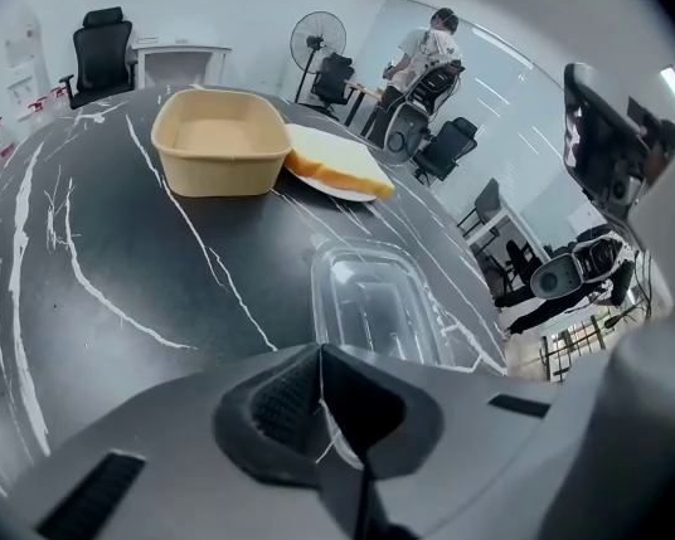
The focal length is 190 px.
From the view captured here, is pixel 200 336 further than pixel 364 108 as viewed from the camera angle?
No

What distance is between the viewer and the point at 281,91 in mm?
1938

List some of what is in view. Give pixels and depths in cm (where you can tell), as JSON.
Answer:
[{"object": "clear container", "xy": [373, 305]}, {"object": "white plate", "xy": [320, 186], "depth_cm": 17.9}]

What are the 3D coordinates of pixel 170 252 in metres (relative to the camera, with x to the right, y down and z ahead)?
(-0.109, -0.010, 0.097)

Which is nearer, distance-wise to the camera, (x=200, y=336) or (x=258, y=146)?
(x=200, y=336)

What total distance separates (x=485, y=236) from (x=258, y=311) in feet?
10.03

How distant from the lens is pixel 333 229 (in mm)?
175

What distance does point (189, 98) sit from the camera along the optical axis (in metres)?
0.13

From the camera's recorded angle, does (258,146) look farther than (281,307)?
Yes

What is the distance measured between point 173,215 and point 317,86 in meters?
3.10

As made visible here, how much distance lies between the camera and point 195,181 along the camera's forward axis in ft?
0.35

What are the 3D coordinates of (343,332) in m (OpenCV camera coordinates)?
(0.004, 0.045, 0.134)

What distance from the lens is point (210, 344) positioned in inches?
3.54

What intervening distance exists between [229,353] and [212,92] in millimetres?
280

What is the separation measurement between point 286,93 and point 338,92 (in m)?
0.76

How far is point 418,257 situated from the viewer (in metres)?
0.22

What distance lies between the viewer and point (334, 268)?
0.15 meters

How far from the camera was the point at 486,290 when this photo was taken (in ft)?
0.89
